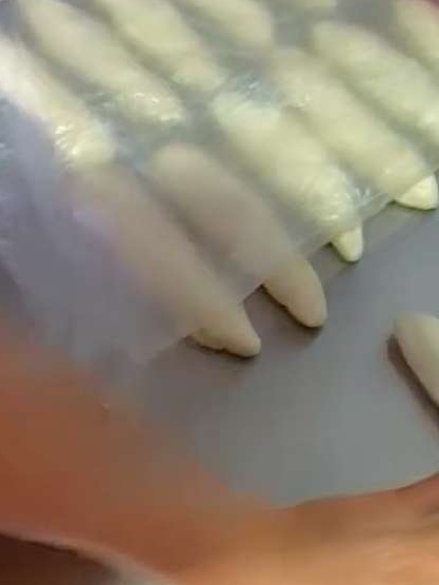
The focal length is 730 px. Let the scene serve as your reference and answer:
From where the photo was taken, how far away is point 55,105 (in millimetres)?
507

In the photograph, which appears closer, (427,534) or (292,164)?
(427,534)

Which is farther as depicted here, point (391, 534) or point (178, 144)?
point (178, 144)

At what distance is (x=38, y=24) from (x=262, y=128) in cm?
18.9

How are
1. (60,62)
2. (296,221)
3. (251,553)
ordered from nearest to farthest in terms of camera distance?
1. (251,553)
2. (296,221)
3. (60,62)

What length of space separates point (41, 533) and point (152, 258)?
174 millimetres

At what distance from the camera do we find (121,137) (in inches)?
19.24

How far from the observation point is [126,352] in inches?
16.34

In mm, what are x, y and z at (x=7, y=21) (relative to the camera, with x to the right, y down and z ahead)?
(-156, -200, 541)

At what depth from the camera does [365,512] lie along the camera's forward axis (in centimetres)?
36.9

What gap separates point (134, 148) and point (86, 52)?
0.293 feet

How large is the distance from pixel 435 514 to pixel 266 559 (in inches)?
3.36

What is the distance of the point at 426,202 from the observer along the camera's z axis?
1.573 ft

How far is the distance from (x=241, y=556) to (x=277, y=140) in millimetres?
256

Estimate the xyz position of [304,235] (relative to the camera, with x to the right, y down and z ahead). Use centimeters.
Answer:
(5.3, -3.5, 44.9)

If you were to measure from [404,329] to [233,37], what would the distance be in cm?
25.5

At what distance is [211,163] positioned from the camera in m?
0.48

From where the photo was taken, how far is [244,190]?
465 millimetres

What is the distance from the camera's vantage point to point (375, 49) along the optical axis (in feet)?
1.66

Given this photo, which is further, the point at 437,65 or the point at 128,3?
the point at 128,3

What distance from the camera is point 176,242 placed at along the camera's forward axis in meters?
0.45

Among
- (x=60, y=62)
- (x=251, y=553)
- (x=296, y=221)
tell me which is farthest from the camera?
(x=60, y=62)

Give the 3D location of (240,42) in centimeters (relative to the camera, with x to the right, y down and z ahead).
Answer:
(1.5, -18.5, 53.0)
